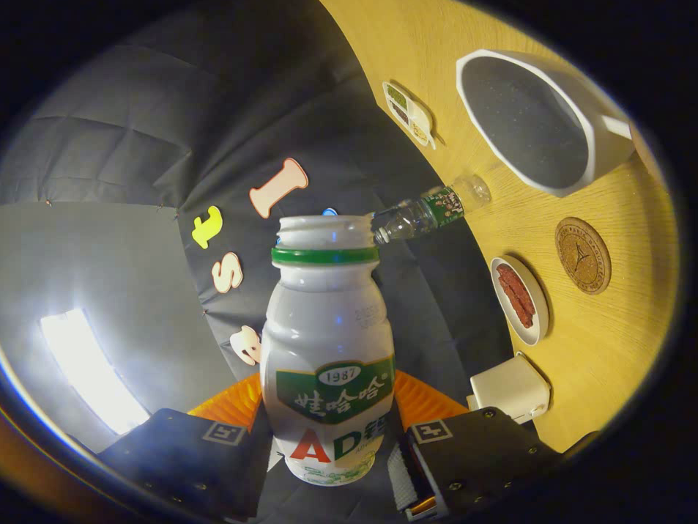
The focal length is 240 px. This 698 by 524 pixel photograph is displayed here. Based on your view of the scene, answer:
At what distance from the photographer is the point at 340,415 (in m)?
0.073

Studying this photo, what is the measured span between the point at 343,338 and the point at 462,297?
70.2 cm

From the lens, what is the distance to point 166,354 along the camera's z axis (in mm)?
827

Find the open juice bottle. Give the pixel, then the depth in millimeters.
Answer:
(328,342), 73 millimeters

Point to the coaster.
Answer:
[582,255]

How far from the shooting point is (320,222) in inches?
3.00

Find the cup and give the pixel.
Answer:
(535, 122)

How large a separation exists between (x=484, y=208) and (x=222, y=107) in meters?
0.899

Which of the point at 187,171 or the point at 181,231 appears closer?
the point at 187,171

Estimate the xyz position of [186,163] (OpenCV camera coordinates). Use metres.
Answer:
(-0.665, -0.486, 0.751)

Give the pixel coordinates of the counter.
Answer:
(597,364)

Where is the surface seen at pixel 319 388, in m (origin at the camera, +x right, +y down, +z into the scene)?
(-0.009, 0.049, 0.071)

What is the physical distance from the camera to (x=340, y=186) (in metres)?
0.799

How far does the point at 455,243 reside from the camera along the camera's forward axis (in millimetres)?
678

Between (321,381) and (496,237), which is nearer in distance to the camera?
(321,381)

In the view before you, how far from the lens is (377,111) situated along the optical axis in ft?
2.356

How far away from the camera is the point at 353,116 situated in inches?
29.46

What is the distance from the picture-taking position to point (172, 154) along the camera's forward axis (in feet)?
2.182

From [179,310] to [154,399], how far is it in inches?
22.17

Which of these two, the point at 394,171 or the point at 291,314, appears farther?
the point at 394,171

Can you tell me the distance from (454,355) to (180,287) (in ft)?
4.221
